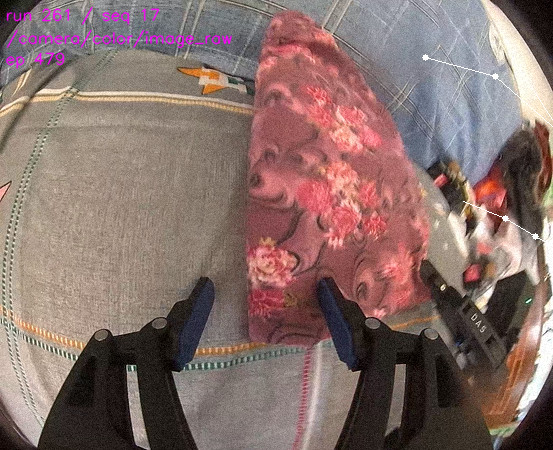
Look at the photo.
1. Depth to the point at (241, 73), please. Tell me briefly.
Close to 0.219 m.
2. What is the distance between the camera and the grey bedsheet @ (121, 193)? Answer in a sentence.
It's roughly 0.119 m from the lens.
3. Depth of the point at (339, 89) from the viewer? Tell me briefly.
0.170 m from the camera.
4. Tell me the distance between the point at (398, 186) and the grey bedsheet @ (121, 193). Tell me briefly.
Roughly 0.233 m.
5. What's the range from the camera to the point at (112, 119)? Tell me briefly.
About 0.129 m from the camera.
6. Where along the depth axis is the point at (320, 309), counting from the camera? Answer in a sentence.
The depth is 0.119 m.
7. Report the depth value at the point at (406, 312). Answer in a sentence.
It's about 0.188 m away.
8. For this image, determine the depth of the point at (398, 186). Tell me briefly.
Maybe 0.176 m.
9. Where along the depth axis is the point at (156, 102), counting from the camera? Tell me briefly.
Roughly 0.152 m from the viewpoint.
